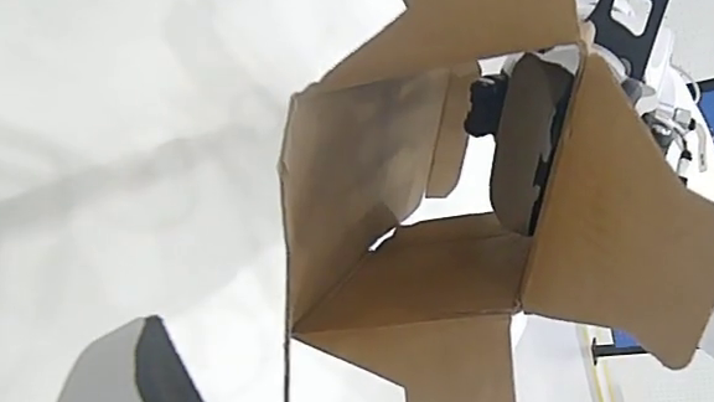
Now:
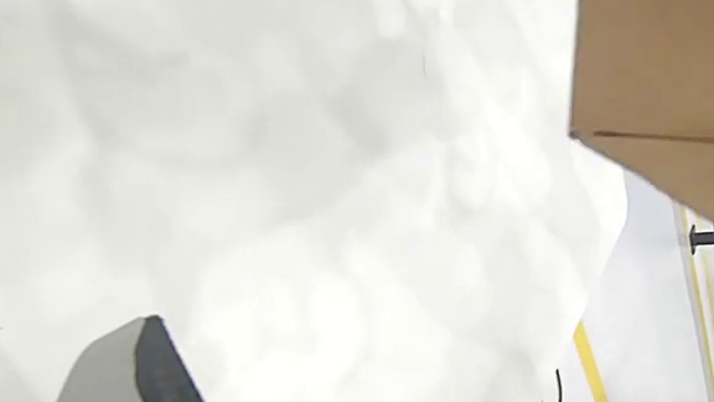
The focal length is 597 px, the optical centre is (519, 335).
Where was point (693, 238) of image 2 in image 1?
[595, 350]
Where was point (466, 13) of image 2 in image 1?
hidden
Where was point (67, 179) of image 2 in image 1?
[149, 265]
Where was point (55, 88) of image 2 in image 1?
[147, 208]
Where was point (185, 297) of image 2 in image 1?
[209, 350]
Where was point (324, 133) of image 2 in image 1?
hidden
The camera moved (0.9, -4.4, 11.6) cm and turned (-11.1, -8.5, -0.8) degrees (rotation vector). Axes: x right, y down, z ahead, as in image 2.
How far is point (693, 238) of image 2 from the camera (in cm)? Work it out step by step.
Same point in image 1: (595, 350)
Lens distortion: small
Corrected for the turn = (595, 350) rotated by (11.1, 8.5, 0.8) degrees = (690, 234)
Disparity in y = 234 - 238 = -4 px, too small to triangulate
Estimated depth ≈ 347.9 cm
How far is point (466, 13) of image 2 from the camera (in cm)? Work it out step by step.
Same point in image 1: hidden, so can't triangulate
Estimated depth ≈ 40.9 cm
